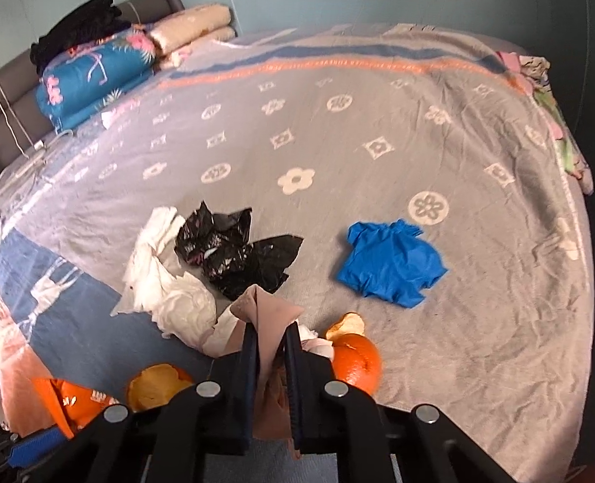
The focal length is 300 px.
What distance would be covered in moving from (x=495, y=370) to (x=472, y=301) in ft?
0.196

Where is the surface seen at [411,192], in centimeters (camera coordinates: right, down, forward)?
(12.2, -5.3, 30.2)

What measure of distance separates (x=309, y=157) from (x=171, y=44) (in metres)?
1.480

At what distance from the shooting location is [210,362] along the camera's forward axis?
213mm

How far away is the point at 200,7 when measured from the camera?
4.653ft

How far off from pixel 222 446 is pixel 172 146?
55.4 centimetres

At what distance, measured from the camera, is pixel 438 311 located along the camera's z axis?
209 millimetres

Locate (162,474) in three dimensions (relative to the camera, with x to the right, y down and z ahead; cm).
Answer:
(-2.6, 4.6, 4.1)

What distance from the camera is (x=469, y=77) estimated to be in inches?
16.21

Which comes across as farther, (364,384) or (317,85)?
(317,85)

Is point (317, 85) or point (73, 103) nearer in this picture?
point (317, 85)

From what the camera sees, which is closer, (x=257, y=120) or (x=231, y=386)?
(x=231, y=386)

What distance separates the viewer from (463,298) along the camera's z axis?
21.0 cm

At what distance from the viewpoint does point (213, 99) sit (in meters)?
0.615

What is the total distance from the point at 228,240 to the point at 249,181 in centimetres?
13.2

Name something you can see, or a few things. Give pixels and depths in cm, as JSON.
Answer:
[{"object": "beige plastic bag", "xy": [267, 314], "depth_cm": 11.2}, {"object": "blue glove", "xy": [391, 263], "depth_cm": 21.6}, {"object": "bed", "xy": [488, 329], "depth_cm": 18.6}]

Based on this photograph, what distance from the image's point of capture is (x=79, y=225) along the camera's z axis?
1.334ft

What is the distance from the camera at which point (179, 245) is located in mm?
279
